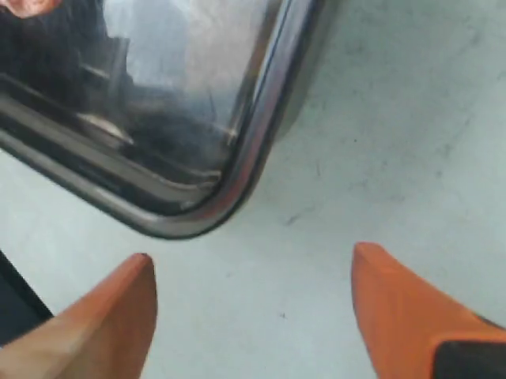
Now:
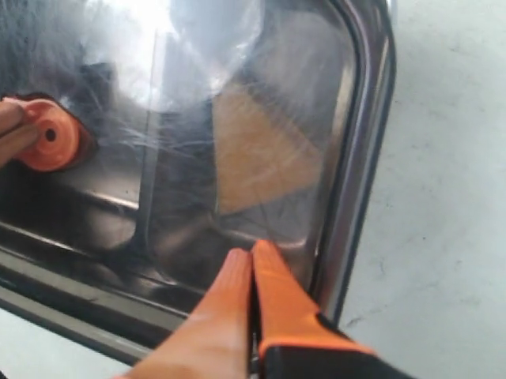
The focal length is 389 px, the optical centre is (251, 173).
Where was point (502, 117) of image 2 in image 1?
[435, 15]
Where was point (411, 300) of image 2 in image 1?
[348, 200]
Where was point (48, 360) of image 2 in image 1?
[58, 258]
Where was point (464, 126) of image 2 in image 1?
[400, 27]
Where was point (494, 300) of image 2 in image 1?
[423, 199]
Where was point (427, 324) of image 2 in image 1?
[362, 223]
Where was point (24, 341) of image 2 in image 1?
[40, 241]
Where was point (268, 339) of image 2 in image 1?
on the gripper
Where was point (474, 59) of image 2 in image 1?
out of view
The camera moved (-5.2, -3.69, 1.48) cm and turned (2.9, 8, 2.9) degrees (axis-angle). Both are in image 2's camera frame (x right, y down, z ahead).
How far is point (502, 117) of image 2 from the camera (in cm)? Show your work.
In image 1: (435, 15)
Lens distortion: small
Without the rotation = (435, 15) rotated by (-2.9, -8, -2.9) degrees = (363, 38)
Disparity in x = 363 - 502 = -139 px
Pixels from centre = 363 - 251 = 112 px
Depth = (focal length * move right - pixels from centre * move ahead) / disparity = (389 * (-5.2) - 112 * 1.48) / (-139) = (-2022.8 - 165.76) / (-139) = -2188.56 / (-139) = 15.7 cm
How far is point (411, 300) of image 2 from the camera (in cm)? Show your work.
In image 1: (348, 200)
Lens distortion: small
Without the rotation = (348, 200) rotated by (-2.9, -8, -2.9) degrees = (294, 215)
Disparity in x = 294 - 411 = -117 px
Pixels from centre = 294 - 251 = 43 px
Depth = (focal length * move right - pixels from centre * move ahead) / disparity = (389 * (-5.2) - 43 * 1.48) / (-117) = (-2022.8 - 63.64) / (-117) = -2086.44 / (-117) = 17.8 cm
